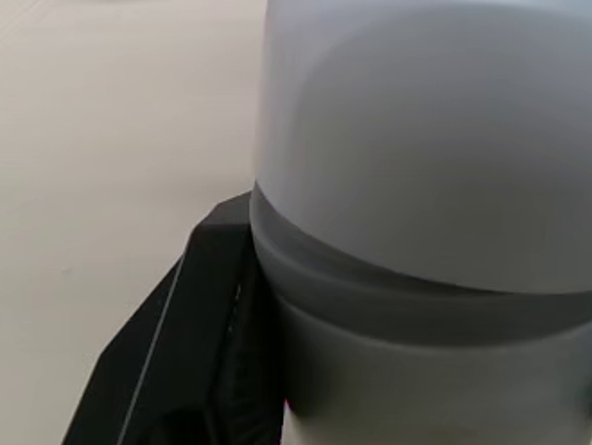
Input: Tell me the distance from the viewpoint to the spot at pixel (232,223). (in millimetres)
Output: 78 millimetres
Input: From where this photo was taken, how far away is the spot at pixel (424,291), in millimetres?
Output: 63 millimetres
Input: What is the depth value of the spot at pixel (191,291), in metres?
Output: 0.07 metres
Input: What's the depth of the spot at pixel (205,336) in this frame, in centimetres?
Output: 7 centimetres
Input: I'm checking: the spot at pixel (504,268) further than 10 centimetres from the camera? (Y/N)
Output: N
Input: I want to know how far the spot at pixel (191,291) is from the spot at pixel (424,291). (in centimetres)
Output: 2 centimetres
